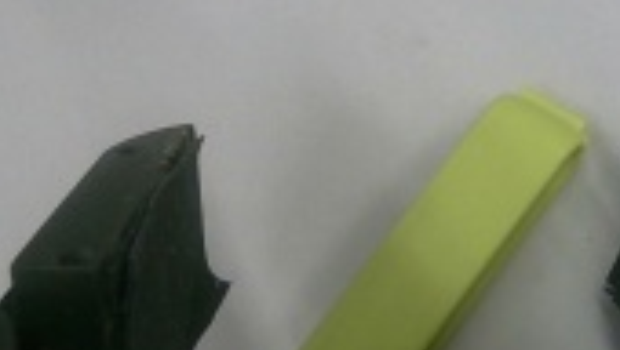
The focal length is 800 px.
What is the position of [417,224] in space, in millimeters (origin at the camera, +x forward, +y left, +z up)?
(101, -14, -6)

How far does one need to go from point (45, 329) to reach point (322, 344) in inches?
1.52

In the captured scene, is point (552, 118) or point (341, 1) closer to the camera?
point (552, 118)

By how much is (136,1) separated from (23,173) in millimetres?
35

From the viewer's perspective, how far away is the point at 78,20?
0.472 feet

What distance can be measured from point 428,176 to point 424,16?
0.086ft

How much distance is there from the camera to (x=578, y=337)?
101 millimetres

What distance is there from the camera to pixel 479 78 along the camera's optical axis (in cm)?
11.7

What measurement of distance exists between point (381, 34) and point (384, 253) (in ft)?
0.130

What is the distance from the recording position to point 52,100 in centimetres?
14.0

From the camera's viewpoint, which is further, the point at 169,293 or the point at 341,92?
the point at 341,92

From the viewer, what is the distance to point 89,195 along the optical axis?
0.084m

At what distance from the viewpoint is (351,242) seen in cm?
11.5

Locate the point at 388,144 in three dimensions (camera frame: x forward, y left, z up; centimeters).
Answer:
(11.8, -1.2, 0.5)

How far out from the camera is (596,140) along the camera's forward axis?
109 millimetres

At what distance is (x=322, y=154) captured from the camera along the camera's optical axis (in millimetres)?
121

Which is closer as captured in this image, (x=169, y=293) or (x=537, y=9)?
(x=169, y=293)

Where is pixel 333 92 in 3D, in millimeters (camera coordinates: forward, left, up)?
(124, -4, 13)

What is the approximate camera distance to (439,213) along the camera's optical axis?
0.101 meters

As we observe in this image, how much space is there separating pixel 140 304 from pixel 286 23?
2.65 inches
